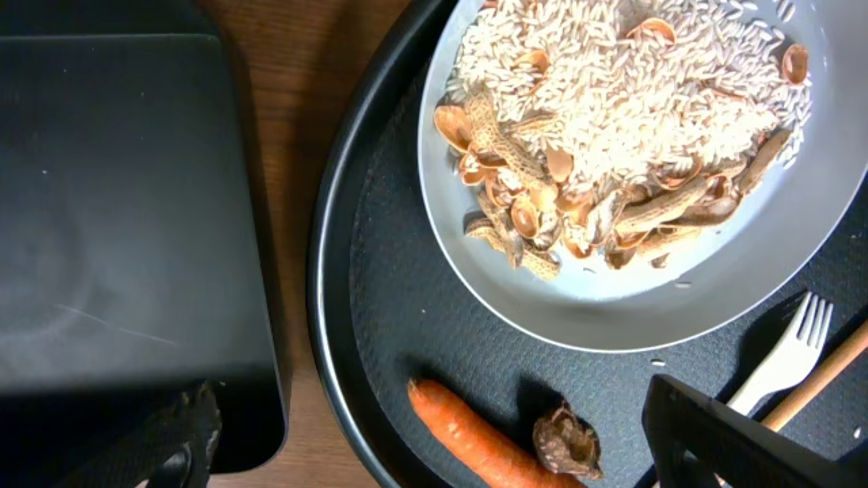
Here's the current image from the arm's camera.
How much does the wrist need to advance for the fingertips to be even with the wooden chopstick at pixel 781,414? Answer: Approximately 0.107 meters.
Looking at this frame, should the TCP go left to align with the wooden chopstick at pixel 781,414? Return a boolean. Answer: False
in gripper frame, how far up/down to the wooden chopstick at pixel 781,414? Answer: Down by 0.120 meters.
